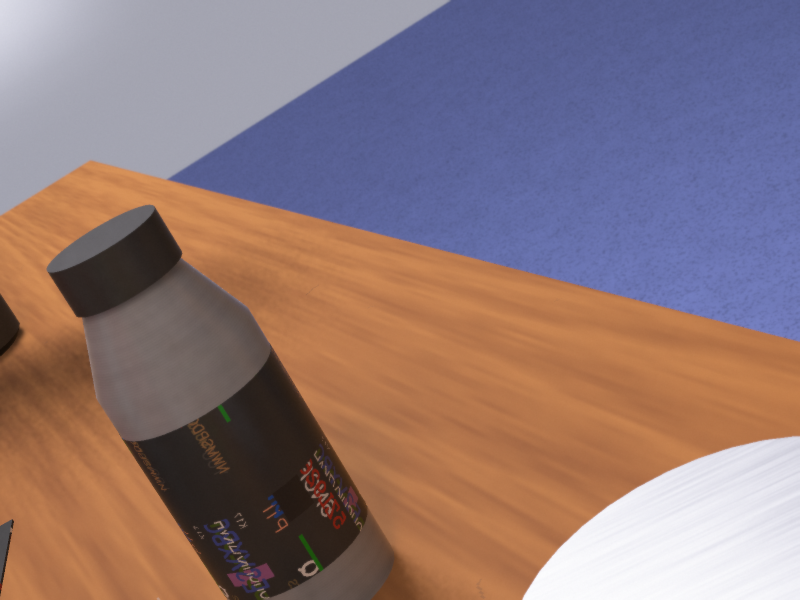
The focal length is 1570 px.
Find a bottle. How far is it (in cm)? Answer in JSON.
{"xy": [217, 421], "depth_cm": 37.3}
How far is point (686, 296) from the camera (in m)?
2.275
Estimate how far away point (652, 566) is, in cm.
28.1
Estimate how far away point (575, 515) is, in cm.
38.2
